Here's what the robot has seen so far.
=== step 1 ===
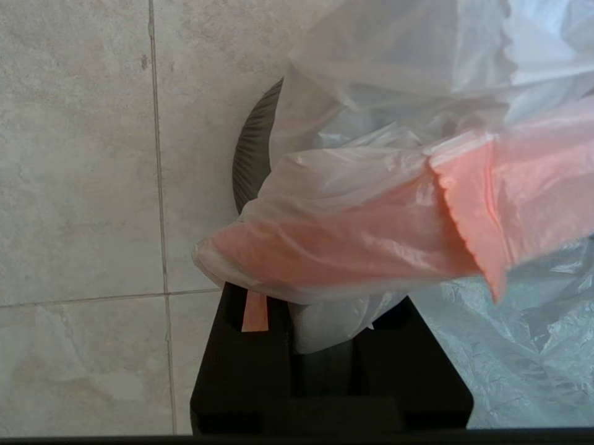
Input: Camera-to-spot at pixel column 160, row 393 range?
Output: In this image, the depth of the spot at pixel column 160, row 393 is roughly 364 mm.
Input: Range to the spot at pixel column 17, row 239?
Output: The spot at pixel column 17, row 239 appears at a camera distance of 303 mm.
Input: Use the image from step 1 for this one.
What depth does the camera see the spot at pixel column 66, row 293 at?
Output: Measured from the camera, the spot at pixel column 66, row 293 is 322 mm away.
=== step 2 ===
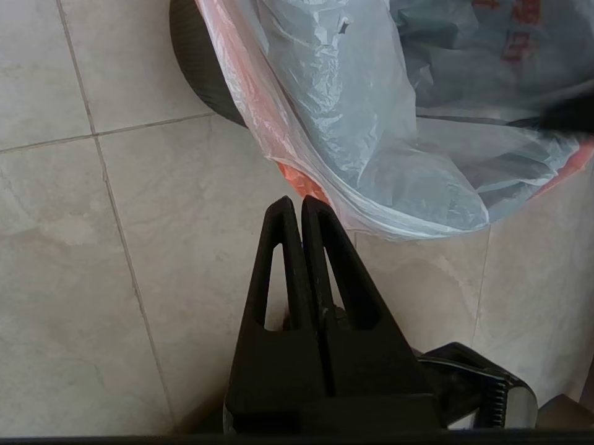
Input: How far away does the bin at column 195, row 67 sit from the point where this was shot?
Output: The bin at column 195, row 67 lies at roughly 354 mm from the camera.
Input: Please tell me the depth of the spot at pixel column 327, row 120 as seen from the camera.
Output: The distance from the camera to the spot at pixel column 327, row 120 comes out to 158 mm.
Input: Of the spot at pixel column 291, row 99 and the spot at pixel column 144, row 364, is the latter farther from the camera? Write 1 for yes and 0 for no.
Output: 1
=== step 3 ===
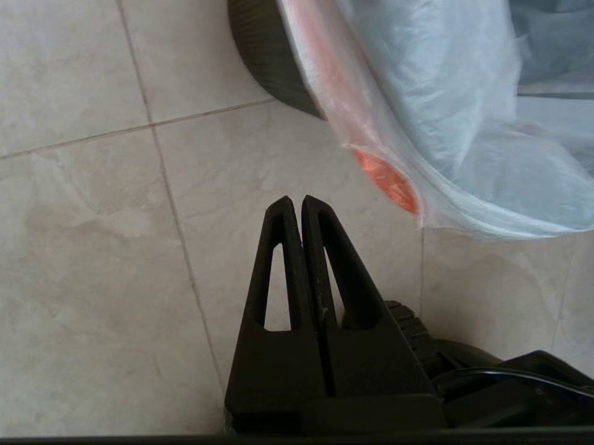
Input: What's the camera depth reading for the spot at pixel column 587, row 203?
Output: The distance from the camera to the spot at pixel column 587, row 203 comes out to 190 mm.
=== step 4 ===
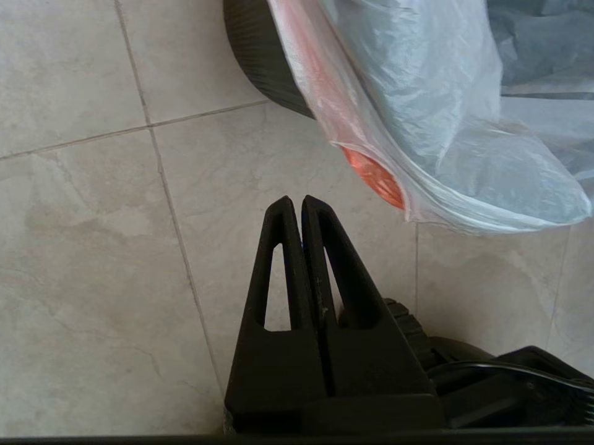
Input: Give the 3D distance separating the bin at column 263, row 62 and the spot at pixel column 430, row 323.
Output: Going straight from the bin at column 263, row 62 to the spot at pixel column 430, row 323 covers 486 mm.
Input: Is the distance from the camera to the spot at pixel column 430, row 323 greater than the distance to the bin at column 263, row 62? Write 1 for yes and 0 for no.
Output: 1
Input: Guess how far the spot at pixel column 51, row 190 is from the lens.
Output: The camera is separated from the spot at pixel column 51, row 190 by 350 mm.
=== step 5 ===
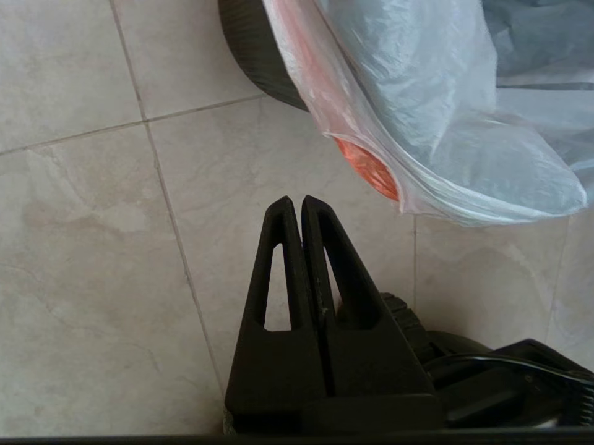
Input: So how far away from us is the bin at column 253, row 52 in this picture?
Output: The range from the camera to the bin at column 253, row 52 is 315 mm.
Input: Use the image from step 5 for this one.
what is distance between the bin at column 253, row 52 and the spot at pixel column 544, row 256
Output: As the crow flies, the bin at column 253, row 52 to the spot at pixel column 544, row 256 is 629 mm.
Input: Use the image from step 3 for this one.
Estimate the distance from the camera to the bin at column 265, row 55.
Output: The bin at column 265, row 55 has a depth from the camera of 306 mm.
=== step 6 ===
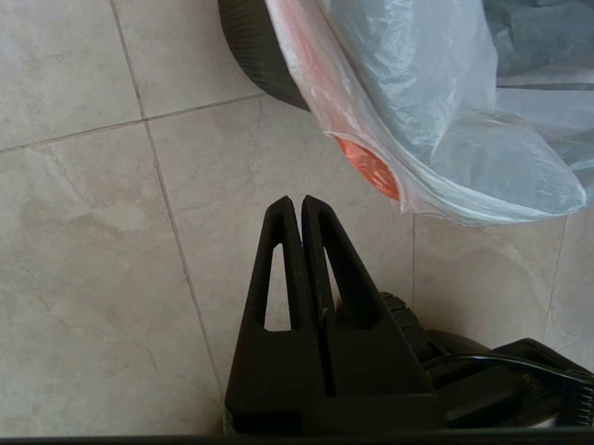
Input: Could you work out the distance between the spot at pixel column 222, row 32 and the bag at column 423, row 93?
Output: The real-world distance between the spot at pixel column 222, row 32 and the bag at column 423, row 93 is approximately 281 mm.
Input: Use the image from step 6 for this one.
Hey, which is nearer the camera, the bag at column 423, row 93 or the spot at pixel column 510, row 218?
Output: Comparing the bag at column 423, row 93 and the spot at pixel column 510, row 218, the smaller distance from the camera belongs to the bag at column 423, row 93.
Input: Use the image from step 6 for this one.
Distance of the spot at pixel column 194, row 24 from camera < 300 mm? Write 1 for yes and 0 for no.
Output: 0
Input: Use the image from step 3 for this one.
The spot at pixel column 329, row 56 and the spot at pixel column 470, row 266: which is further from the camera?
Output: Checking the spot at pixel column 329, row 56 against the spot at pixel column 470, row 266, the farther from the camera turns out to be the spot at pixel column 470, row 266.
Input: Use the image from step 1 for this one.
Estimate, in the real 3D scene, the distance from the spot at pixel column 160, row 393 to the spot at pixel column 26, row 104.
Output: A straight line from the spot at pixel column 160, row 393 to the spot at pixel column 26, row 104 would be 274 mm long.
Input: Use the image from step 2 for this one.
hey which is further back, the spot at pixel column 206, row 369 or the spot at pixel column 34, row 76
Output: Comparing how far the spot at pixel column 206, row 369 and the spot at pixel column 34, row 76 are from the camera, the farther is the spot at pixel column 206, row 369.
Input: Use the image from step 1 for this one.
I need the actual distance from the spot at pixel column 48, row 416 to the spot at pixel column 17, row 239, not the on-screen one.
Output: The Euclidean distance from the spot at pixel column 48, row 416 to the spot at pixel column 17, row 239 measures 164 mm.
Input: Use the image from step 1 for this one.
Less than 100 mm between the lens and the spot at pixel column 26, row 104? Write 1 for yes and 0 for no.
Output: 0
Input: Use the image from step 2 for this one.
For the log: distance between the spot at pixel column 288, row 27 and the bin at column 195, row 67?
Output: The bin at column 195, row 67 lies at a distance from the spot at pixel column 288, row 27 of about 241 mm.
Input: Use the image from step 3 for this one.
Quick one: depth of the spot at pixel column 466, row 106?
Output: The spot at pixel column 466, row 106 sits 143 mm from the camera.
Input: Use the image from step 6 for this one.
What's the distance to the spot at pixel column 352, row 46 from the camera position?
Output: Along the camera's viewing axis, the spot at pixel column 352, row 46 is 136 mm out.
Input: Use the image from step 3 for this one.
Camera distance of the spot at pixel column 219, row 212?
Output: The range from the camera to the spot at pixel column 219, row 212 is 416 mm.
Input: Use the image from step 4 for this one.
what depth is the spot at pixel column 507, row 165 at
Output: The camera depth at the spot at pixel column 507, row 165 is 185 mm.
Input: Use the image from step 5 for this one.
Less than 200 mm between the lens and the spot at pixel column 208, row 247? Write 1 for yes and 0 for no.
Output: 0
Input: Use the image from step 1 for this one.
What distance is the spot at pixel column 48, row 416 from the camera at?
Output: Measured from the camera, the spot at pixel column 48, row 416 is 337 mm away.
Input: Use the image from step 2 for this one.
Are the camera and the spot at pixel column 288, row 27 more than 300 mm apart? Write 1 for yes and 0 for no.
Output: 0
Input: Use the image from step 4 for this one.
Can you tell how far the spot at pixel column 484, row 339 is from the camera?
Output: The spot at pixel column 484, row 339 is at a depth of 707 mm.
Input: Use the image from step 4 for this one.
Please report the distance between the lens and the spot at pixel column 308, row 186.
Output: From the lens, the spot at pixel column 308, row 186 is about 465 mm away.
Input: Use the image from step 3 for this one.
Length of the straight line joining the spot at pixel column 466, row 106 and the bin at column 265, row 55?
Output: The spot at pixel column 466, row 106 and the bin at column 265, row 55 are 203 mm apart.
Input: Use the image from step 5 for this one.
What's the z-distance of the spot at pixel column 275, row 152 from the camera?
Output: The distance from the camera to the spot at pixel column 275, row 152 is 433 mm.
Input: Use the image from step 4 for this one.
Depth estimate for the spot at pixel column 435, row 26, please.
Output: The depth of the spot at pixel column 435, row 26 is 141 mm.
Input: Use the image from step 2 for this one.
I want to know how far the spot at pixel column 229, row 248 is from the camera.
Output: The depth of the spot at pixel column 229, row 248 is 481 mm.
